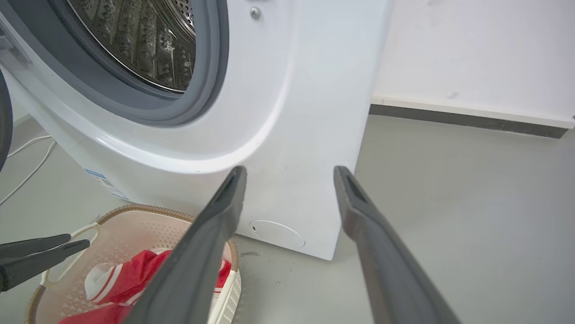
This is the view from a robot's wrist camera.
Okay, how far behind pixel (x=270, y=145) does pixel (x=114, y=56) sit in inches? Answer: Roughly 5.0in.
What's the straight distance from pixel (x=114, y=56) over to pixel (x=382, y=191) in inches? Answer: Roughly 26.0in.
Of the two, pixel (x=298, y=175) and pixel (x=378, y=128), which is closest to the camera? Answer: Pixel (x=298, y=175).
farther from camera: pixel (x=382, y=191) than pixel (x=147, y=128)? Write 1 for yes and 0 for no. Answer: 1
